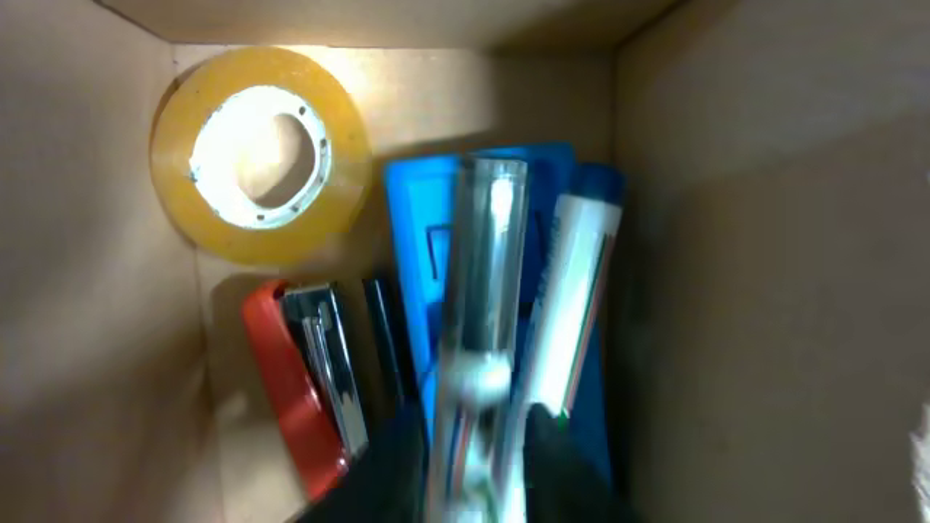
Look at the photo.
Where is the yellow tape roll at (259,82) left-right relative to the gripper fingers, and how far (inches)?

Close to 2.1 in to the left.

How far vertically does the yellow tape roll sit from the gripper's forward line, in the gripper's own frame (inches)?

2.4 in up in the tool frame.

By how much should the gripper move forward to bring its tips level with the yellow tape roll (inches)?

2.2 in in the pointing direction.

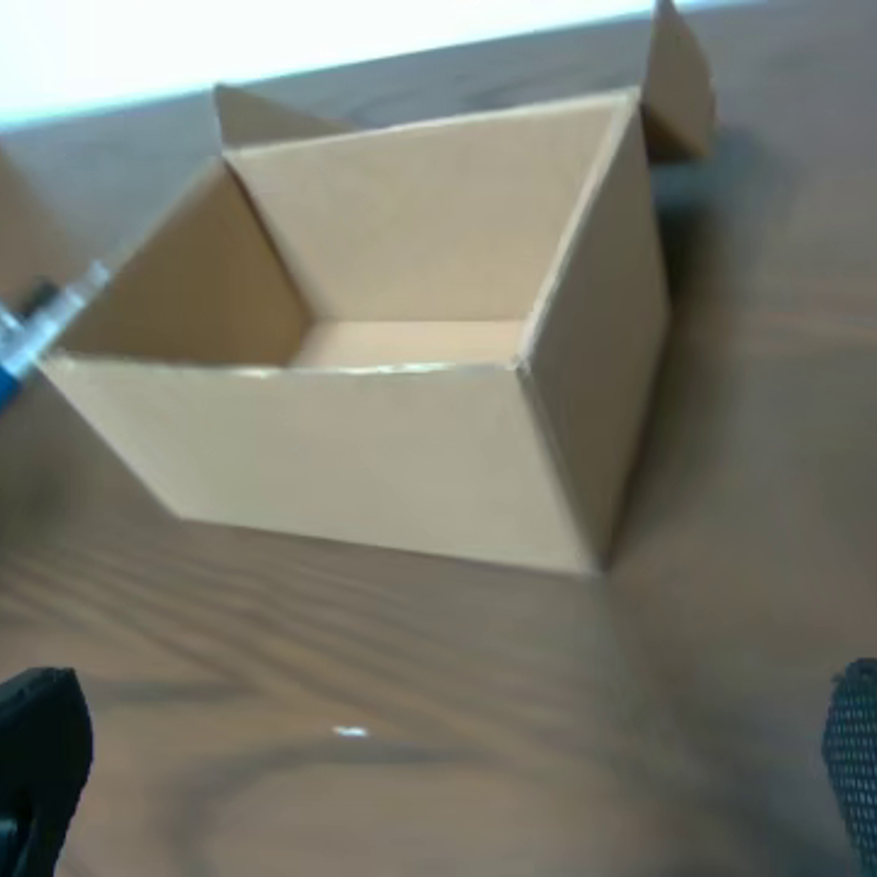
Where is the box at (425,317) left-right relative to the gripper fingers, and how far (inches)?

Close to 0.5 in to the left.

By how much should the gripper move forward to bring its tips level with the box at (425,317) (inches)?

11.9 in in the pointing direction.

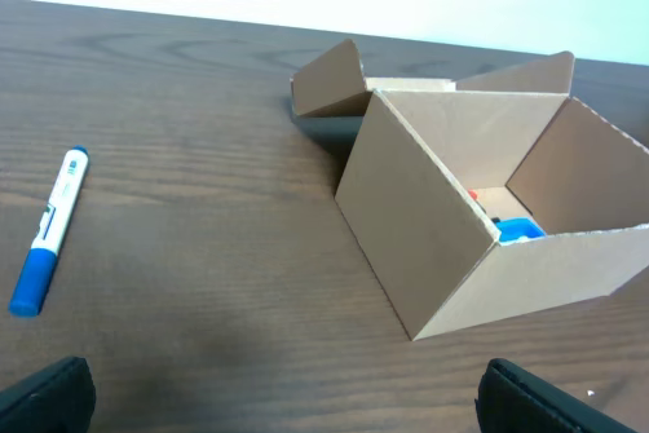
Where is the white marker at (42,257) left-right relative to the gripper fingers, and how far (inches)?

Close to 5.5 in to the left.

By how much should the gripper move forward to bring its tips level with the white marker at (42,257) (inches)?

5.5 in in the pointing direction.

